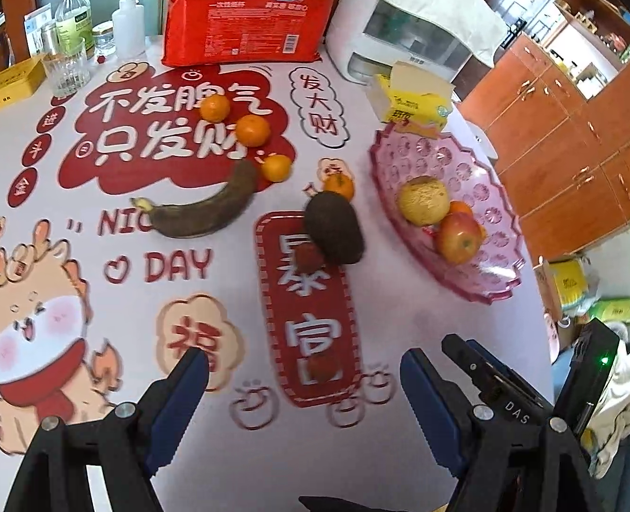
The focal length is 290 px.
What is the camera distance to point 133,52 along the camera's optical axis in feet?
1.21

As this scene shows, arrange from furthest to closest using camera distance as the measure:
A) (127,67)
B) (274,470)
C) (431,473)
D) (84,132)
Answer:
(127,67)
(84,132)
(431,473)
(274,470)

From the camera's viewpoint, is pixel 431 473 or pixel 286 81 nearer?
pixel 431 473

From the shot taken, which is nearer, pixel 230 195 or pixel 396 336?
pixel 230 195

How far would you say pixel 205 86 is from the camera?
38.2 cm

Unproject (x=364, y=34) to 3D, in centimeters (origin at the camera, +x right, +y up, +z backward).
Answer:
(8.9, 38.0, -38.5)

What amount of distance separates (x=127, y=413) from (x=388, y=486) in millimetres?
307

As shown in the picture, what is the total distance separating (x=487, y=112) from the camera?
169.2 cm

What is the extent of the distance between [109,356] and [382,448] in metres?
0.30

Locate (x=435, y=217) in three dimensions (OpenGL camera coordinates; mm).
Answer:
(151, 50, -342)

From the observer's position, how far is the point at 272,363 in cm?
26.3

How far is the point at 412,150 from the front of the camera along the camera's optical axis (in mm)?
398

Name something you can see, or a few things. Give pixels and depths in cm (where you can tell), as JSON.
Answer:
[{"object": "yellow tissue box", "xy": [414, 98], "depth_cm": 44.1}, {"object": "dark avocado", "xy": [334, 227], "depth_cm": 28.8}, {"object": "blackened banana", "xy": [204, 209], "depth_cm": 27.2}, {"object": "pink scalloped bowl", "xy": [494, 263], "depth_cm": 36.5}, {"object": "glass", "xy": [67, 69]}, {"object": "yellow pear", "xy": [423, 200], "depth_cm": 33.5}]

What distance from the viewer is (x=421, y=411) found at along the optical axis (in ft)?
0.29

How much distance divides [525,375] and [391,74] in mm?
567

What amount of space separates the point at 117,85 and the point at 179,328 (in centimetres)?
41.7

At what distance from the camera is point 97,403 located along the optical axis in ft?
0.62

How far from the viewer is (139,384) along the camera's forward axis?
0.21 m
